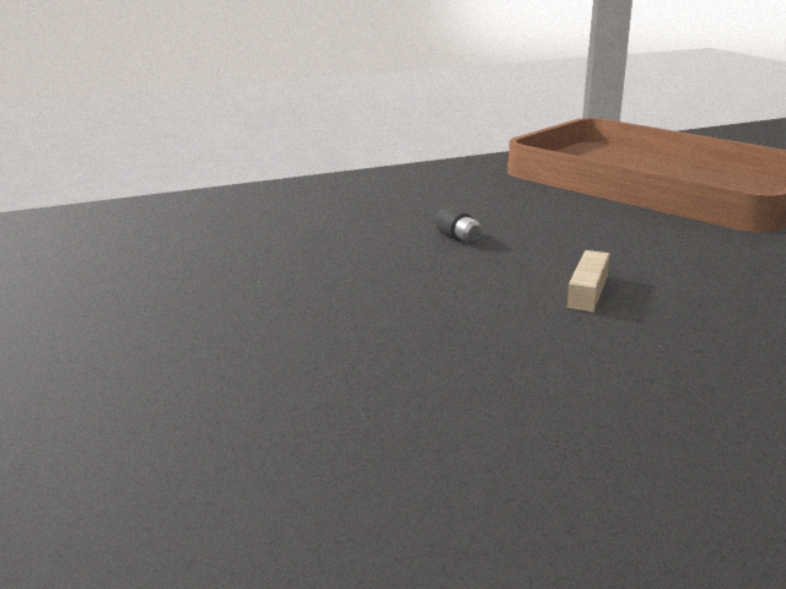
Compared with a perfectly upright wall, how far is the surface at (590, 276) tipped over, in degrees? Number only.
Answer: 90
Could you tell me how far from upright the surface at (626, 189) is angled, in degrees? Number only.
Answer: 0
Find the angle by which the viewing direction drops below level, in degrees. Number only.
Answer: 24
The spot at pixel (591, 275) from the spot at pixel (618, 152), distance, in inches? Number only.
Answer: 13.3
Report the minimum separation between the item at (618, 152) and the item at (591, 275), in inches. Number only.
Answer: 5.7
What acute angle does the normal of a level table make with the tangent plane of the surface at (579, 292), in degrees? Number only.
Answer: 0
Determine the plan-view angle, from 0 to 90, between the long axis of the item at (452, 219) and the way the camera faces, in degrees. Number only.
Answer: 32
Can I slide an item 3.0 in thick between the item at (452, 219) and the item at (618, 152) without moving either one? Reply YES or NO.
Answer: YES
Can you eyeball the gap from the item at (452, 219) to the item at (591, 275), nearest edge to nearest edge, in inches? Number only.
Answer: 3.2
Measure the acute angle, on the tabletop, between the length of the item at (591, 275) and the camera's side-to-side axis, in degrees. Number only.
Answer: 69
